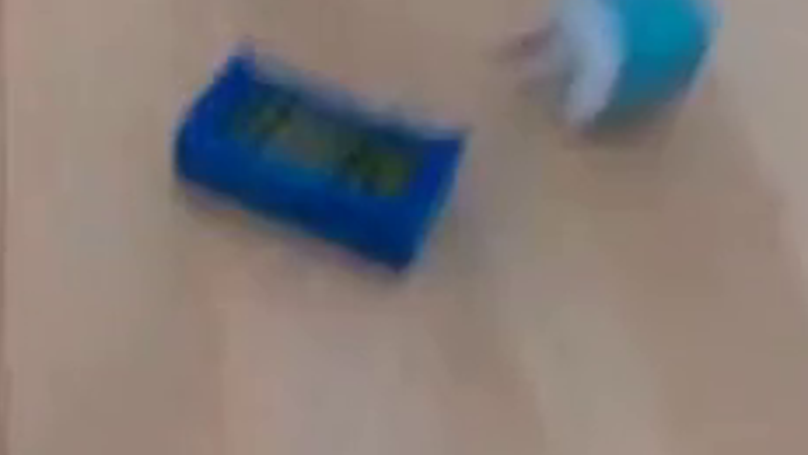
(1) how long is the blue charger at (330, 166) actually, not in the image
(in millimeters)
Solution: ~63 mm
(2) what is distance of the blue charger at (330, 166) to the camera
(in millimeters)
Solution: ~265 mm
